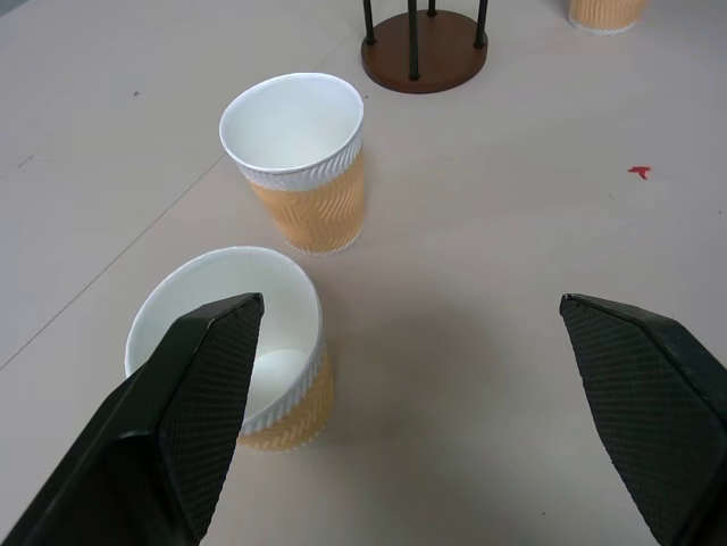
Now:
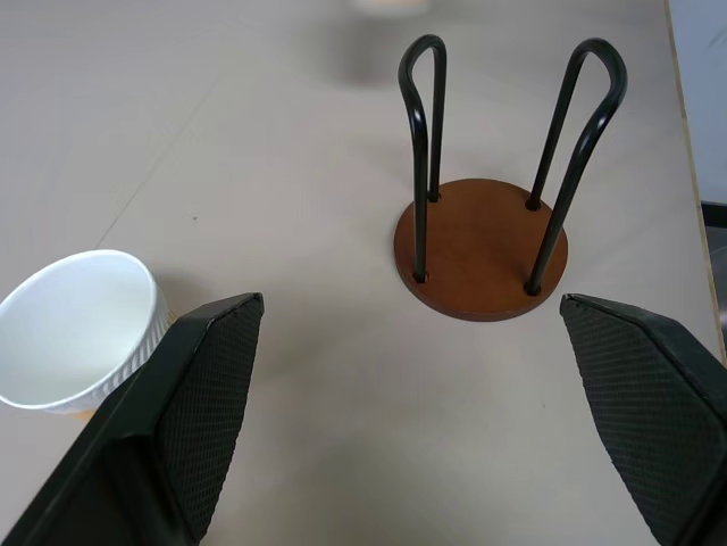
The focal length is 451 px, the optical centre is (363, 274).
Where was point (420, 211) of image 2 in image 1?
moved
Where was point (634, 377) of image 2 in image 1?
on the gripper
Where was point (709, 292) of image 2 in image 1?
out of view
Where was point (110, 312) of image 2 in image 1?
[302, 139]
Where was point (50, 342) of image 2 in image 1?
[256, 147]
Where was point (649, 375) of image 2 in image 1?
on the gripper
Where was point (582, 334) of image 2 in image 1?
on the gripper
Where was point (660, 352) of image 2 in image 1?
on the gripper
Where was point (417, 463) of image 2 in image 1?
[536, 335]
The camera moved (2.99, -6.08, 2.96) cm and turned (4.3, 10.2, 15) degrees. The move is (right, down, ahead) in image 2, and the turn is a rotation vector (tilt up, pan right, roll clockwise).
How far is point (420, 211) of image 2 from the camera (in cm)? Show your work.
In image 1: it moved, so can't triangulate
Depth ≈ 21.8 cm
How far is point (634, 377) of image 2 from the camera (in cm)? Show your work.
In image 1: it moves with the camera, so can't triangulate
Depth ≈ 7.6 cm
